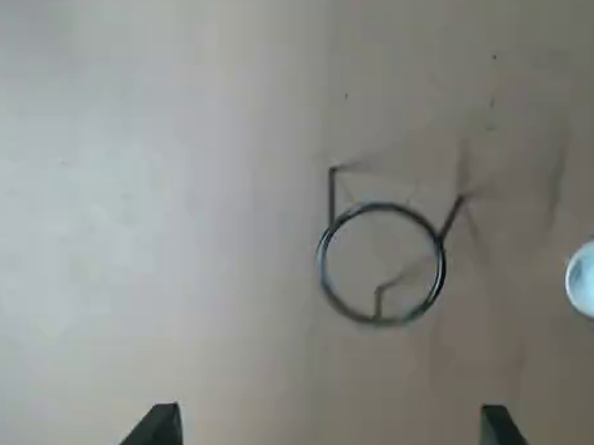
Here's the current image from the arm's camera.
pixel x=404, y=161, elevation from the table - 0.0 inches
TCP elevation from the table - 11.3 inches
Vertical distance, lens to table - 16.6 inches
